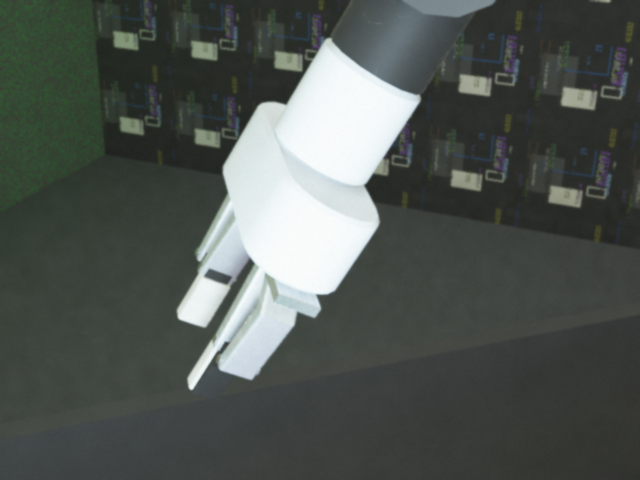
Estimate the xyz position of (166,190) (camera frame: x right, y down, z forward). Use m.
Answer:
(-0.599, -0.193, 3.722)

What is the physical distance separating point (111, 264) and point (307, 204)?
9.256 feet

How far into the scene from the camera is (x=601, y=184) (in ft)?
10.763

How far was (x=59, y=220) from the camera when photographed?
135.83 inches

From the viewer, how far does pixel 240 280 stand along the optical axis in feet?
10.029

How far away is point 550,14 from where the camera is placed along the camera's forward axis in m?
3.124

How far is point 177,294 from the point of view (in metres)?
2.966

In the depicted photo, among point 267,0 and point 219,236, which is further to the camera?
point 267,0

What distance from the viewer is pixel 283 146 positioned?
436 mm

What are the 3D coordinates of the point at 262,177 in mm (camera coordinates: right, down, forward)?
(-26, -29, 436)

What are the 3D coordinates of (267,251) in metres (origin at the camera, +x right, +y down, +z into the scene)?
(-0.023, 0.005, 0.418)

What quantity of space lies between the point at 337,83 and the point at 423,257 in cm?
283.8

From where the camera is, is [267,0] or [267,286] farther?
[267,0]

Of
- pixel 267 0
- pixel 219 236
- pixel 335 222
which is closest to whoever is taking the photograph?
pixel 335 222

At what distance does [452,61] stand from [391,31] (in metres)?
2.990

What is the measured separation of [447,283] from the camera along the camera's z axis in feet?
10.050

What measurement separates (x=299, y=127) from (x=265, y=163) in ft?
0.080

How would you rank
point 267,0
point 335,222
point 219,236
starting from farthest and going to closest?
point 267,0, point 219,236, point 335,222

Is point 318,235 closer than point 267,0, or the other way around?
point 318,235

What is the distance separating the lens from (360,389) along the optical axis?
0.797m

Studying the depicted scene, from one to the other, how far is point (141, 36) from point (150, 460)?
3.222 meters

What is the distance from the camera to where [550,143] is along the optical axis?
329.4cm
